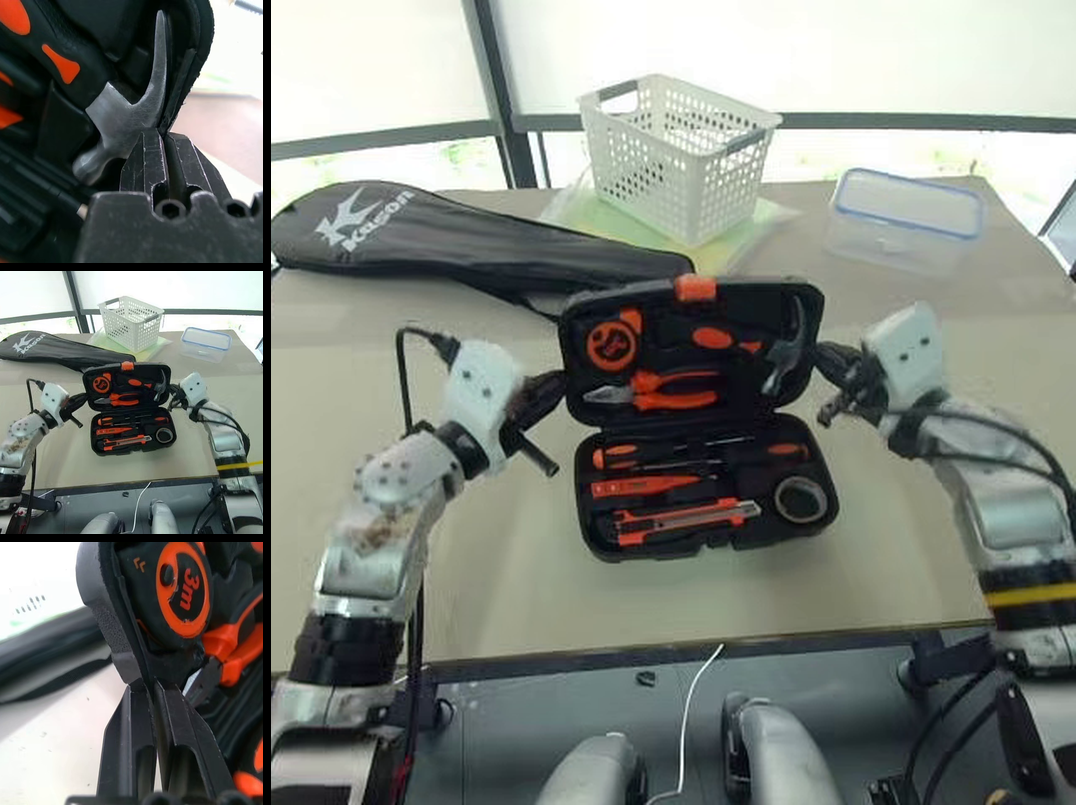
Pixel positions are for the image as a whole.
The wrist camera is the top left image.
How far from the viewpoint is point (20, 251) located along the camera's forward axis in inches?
4.04

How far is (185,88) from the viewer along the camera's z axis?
0.08 meters

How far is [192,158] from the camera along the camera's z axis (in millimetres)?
65

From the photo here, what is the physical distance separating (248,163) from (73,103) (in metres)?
0.23

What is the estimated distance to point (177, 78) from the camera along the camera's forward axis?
7.8 centimetres

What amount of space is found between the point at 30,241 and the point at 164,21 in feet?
0.33

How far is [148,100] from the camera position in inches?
3.31

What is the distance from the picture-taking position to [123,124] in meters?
0.09

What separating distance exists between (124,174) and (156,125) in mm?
33

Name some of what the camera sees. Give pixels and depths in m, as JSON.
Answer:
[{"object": "hammer", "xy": [133, 112], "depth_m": 0.089}]

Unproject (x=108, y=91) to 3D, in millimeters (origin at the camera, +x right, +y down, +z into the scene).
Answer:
(-10, -17, 94)

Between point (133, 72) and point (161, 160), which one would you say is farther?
point (133, 72)

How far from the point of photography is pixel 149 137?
0.244ft

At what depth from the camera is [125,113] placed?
3.55 inches

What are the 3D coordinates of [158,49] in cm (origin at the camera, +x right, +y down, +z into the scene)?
(1.0, -2.9, 7.5)

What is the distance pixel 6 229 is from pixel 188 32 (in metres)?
0.11

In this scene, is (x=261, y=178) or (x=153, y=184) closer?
(x=153, y=184)
